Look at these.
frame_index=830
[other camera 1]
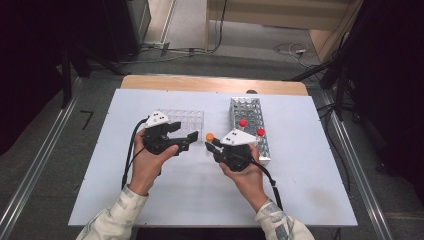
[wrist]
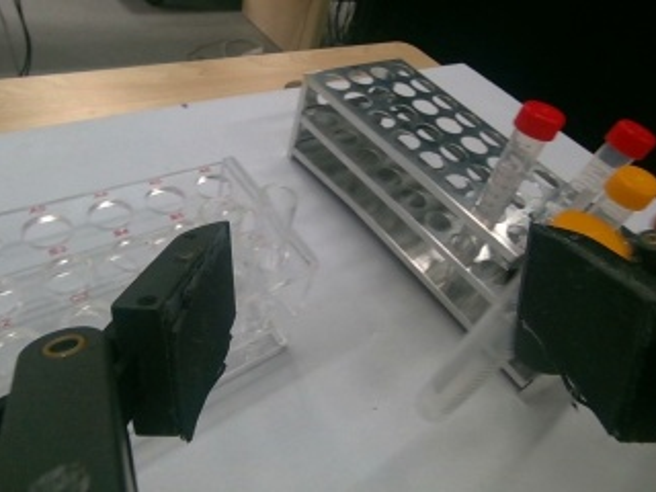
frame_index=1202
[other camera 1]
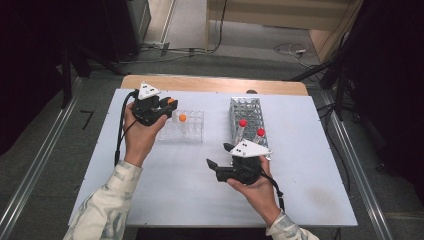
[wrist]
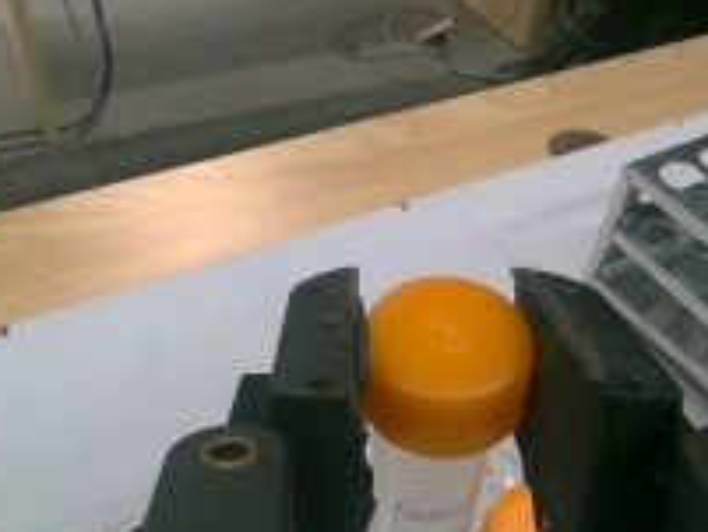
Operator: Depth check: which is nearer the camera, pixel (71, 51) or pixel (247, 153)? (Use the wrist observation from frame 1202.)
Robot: pixel (247, 153)
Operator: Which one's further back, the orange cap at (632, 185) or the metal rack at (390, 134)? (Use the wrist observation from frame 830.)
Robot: the metal rack
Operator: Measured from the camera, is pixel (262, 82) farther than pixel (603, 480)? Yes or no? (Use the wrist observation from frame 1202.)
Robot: yes
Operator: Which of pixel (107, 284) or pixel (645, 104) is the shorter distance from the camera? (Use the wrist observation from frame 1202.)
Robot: pixel (107, 284)
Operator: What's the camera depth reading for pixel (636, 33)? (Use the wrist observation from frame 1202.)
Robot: approx. 1462 mm
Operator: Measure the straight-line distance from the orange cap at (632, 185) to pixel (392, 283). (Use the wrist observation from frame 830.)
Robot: approx. 147 mm
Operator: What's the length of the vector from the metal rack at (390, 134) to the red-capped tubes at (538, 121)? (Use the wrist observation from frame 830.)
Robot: approx. 96 mm
